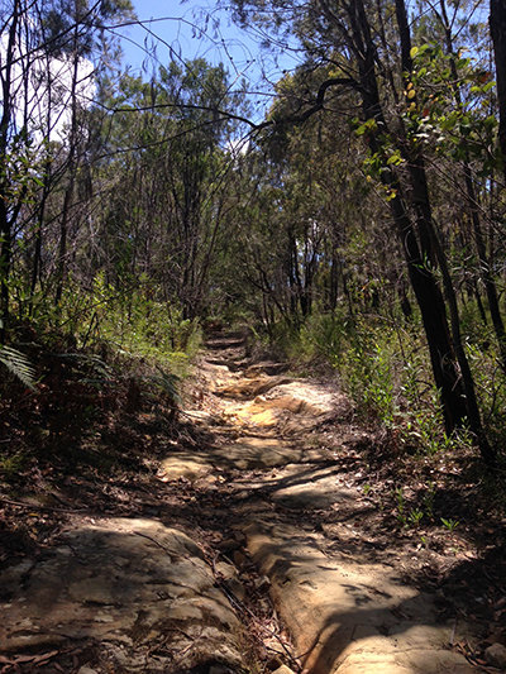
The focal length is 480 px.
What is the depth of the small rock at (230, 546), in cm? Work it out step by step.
Edge pixels: (216, 549), (240, 542)
Physical size ≈ 17.1 cm
Apparent size = √((240 - 216)² + (549 - 542)²) = 25 px
Distance = focal length · physical size / apparent size = 480 · 17.1 / 25 = 328.3 cm
